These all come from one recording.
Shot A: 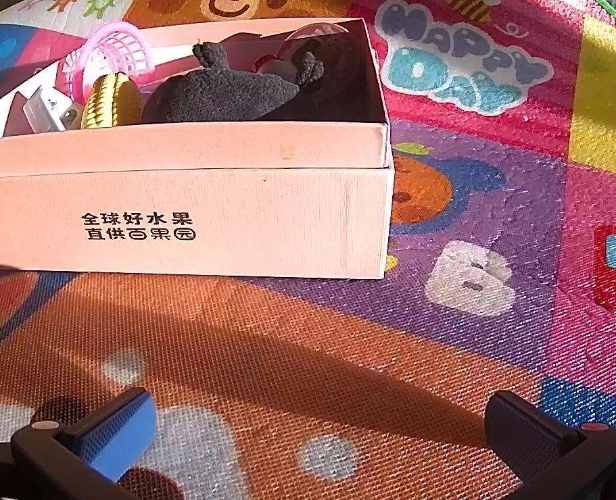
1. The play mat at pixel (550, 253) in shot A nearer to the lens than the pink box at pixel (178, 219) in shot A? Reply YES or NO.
NO
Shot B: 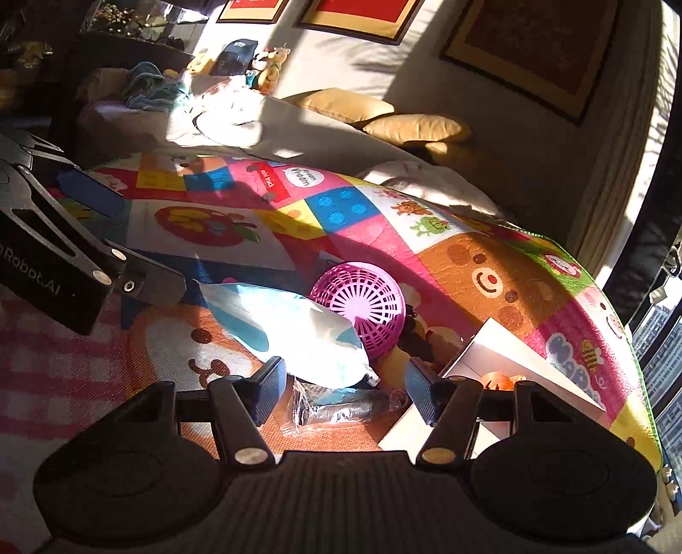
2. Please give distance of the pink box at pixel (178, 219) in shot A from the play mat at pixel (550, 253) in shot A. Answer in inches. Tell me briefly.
Just about 6.7 inches.
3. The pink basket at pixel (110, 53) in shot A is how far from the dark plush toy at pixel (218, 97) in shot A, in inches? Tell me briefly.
Just about 6.3 inches.
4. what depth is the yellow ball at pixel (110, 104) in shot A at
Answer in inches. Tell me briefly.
The camera is 8.7 inches from the yellow ball at pixel (110, 104) in shot A.
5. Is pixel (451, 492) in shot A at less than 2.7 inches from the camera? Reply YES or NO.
NO
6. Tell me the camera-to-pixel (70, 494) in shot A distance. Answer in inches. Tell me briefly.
Roughly 2.5 inches from the viewpoint.
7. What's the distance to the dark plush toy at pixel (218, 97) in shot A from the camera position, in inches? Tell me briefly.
Around 7.8 inches.
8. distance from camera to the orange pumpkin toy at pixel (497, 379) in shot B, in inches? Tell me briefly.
I'd say 11.5 inches.
